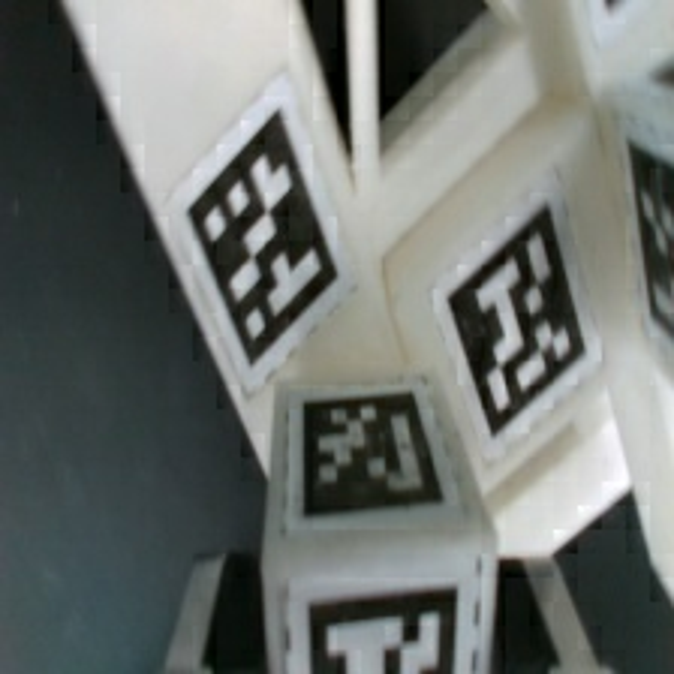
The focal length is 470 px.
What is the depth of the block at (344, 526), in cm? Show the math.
Real size ~ 2.9 cm
Endpoints: (266, 526), (488, 526)
Size in the image = 488 - 266 = 222 px
Distance = focal length * real size / size in the image = 470 * 2.9 / 222 = 6.1 cm
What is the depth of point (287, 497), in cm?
6.6
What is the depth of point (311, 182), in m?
0.085
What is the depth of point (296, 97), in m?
0.081
